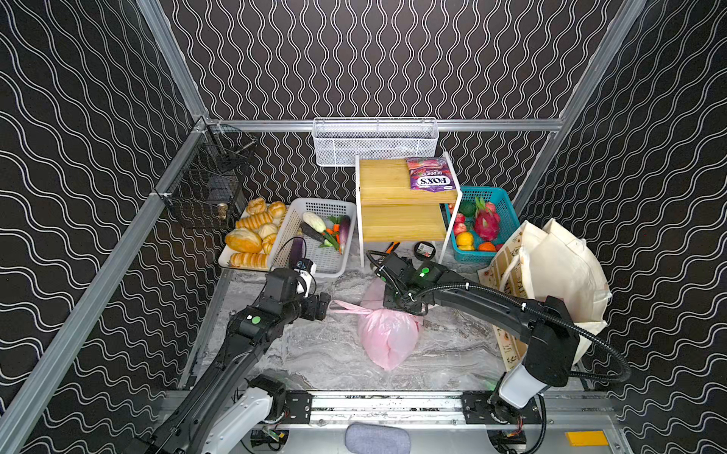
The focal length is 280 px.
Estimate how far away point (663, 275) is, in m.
0.62
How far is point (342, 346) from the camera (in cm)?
86.8
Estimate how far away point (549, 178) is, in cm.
104.7
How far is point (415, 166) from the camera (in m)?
0.85
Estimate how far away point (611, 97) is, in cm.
77.6
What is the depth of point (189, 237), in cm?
88.1
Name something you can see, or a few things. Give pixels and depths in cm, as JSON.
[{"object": "purple eggplant", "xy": [344, 227], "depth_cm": 107.7}, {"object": "white zucchini", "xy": [313, 220], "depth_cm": 109.3}, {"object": "purple Fox's candy bag top", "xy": [433, 175], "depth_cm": 81.7}, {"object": "oval bread roll", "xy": [240, 240], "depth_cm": 105.6}, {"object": "long braided bread loaf", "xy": [248, 260], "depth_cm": 103.2}]
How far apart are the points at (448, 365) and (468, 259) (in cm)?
38.6
